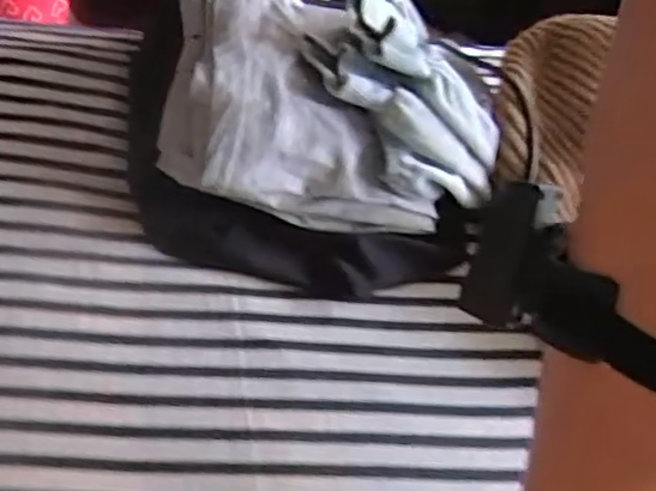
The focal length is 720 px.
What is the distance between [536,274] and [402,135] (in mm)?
183

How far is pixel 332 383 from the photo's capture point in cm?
44.8

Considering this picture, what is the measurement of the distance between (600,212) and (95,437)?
0.290 m

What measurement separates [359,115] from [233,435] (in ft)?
0.731

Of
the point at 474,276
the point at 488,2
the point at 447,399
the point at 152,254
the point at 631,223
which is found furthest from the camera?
the point at 488,2

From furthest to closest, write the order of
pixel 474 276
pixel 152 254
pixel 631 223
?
pixel 152 254, pixel 474 276, pixel 631 223

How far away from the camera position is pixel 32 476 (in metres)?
0.393

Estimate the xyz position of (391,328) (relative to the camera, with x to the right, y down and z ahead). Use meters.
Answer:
(0.038, 0.051, 0.460)

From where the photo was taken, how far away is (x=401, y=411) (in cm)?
43.5

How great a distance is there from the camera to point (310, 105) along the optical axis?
0.474 m

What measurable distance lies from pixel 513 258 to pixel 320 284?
16.3 cm

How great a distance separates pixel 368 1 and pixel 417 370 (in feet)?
0.808

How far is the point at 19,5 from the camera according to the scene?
114.2cm

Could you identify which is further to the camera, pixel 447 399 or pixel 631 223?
pixel 447 399

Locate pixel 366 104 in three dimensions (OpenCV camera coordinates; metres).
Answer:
(0.024, -0.093, 0.480)

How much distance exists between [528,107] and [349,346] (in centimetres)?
23.0

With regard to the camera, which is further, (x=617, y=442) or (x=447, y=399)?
(x=447, y=399)

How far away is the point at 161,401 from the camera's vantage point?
429mm

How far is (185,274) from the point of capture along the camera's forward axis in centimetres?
47.5

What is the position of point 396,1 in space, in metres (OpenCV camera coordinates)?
(0.048, -0.177, 0.530)

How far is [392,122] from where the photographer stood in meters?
0.490

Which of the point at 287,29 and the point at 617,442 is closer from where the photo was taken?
the point at 617,442

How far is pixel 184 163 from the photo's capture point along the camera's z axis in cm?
46.6
